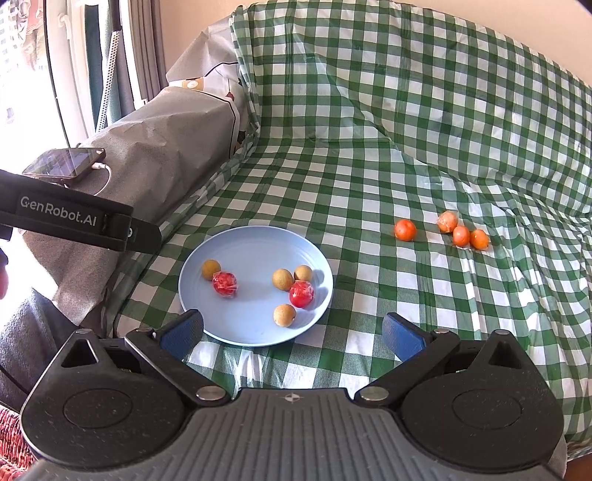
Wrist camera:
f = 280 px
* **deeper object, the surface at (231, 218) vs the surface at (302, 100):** the surface at (302, 100)
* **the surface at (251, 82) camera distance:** 59.6 centimeters
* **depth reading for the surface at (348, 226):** 46.4 centimeters
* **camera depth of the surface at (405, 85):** 53.8 centimeters
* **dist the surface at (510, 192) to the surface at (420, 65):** 38.6 centimeters
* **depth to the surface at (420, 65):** 50.7 centimeters
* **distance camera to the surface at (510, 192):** 52.8 centimeters
